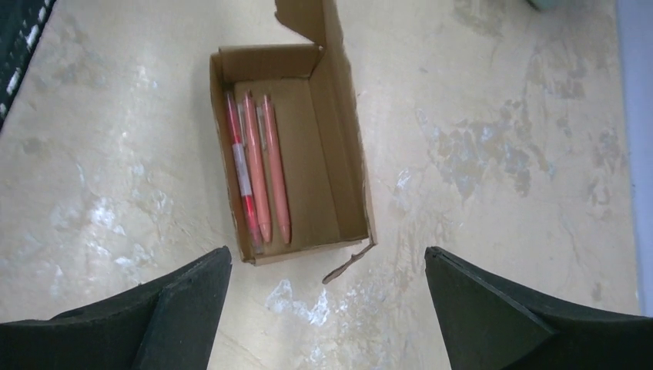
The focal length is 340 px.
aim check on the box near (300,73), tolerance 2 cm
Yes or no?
No.
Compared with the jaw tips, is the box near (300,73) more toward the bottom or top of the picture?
Top.
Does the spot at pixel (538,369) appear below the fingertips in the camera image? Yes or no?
Yes.
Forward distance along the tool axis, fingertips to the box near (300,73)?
Roughly 24.6 cm.
